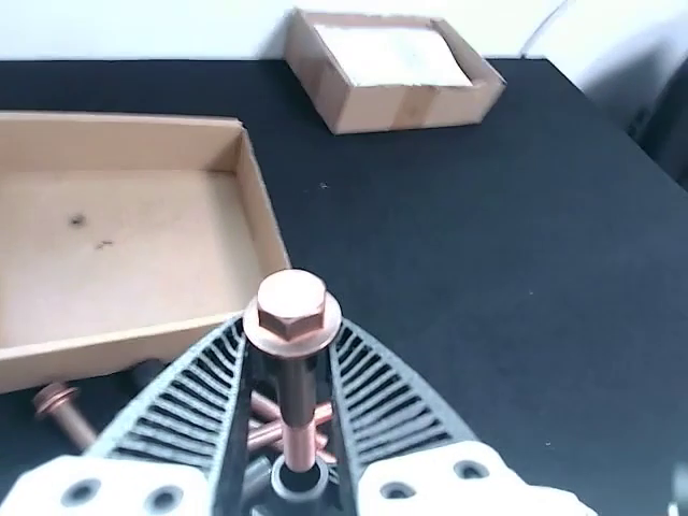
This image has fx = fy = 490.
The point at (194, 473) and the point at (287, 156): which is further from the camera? point at (287, 156)
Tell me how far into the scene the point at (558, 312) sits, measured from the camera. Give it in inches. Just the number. 13.8
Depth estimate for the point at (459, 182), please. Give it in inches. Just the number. 15.4
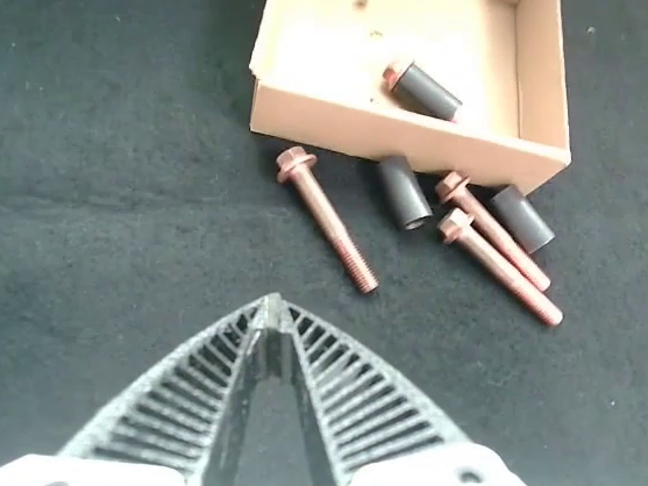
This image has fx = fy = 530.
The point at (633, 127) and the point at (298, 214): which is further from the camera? point at (633, 127)
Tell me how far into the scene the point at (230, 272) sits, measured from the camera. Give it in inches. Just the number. 8.7
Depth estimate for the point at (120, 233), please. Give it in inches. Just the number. 8.4
